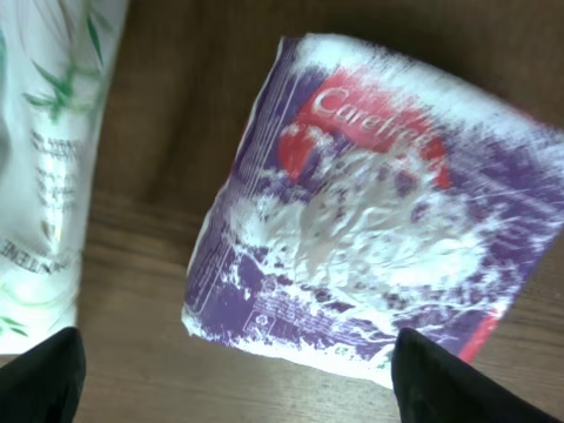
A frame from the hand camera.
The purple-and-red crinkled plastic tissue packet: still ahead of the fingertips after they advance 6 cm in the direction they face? no
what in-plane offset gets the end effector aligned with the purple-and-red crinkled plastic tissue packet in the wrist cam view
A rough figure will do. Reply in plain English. Shift 5 cm to the right and 2 cm up.
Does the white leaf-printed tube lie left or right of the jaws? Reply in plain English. The answer is left.
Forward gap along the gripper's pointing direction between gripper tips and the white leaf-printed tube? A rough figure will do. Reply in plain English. 6 cm from the fingertips.
